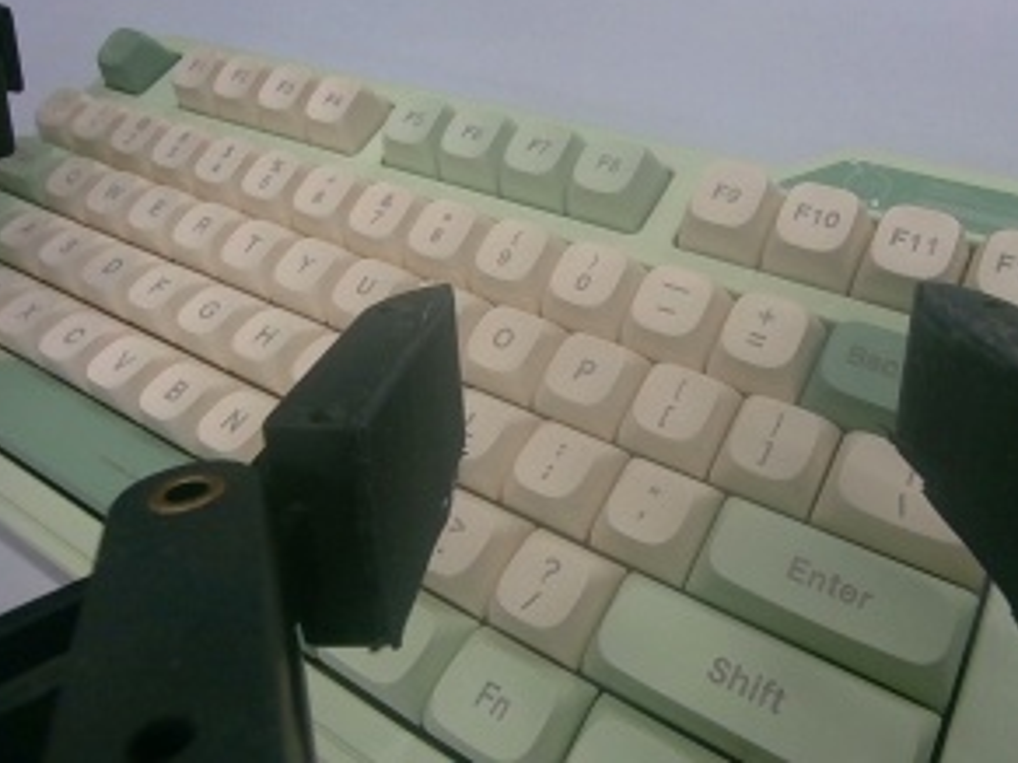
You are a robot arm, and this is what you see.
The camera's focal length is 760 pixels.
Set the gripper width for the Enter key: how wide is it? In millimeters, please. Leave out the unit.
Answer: 16
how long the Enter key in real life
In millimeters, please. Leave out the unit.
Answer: 38
